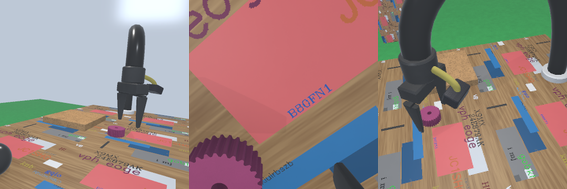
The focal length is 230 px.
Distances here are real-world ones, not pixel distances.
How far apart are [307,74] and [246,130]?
0.191 feet

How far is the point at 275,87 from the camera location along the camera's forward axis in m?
0.154

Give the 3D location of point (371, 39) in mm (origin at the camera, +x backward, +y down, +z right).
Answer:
(-148, -35, 55)

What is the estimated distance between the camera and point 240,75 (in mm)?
149

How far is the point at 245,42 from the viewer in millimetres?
142

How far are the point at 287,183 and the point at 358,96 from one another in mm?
85

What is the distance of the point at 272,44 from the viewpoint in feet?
0.473

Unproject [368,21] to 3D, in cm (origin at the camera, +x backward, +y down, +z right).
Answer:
(-14.4, -4.5, 5.2)

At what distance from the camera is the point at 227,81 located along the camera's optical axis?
150mm

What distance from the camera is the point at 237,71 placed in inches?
5.83

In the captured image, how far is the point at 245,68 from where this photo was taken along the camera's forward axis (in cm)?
14.8

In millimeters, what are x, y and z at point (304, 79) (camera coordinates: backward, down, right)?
(-153, -10, 14)

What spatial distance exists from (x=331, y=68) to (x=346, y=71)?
0.034 ft

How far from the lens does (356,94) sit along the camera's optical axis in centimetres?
15.9

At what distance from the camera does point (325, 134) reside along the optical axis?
168 millimetres
